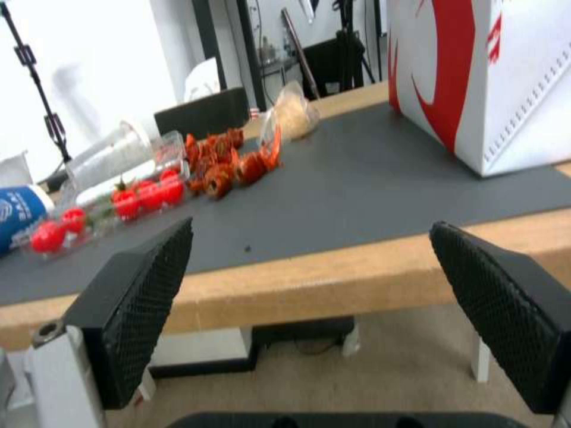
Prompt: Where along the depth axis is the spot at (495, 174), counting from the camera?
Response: The spot at (495, 174) appears at a camera distance of 22.9 cm.

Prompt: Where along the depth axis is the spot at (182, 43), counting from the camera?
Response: The spot at (182, 43) appears at a camera distance of 90.2 cm.

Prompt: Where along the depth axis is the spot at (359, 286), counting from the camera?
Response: The spot at (359, 286) appears at a camera distance of 17.9 cm.

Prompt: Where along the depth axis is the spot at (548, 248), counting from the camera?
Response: The spot at (548, 248) appears at a camera distance of 15.5 cm.

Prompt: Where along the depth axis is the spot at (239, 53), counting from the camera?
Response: The spot at (239, 53) appears at a camera distance of 130.9 cm.

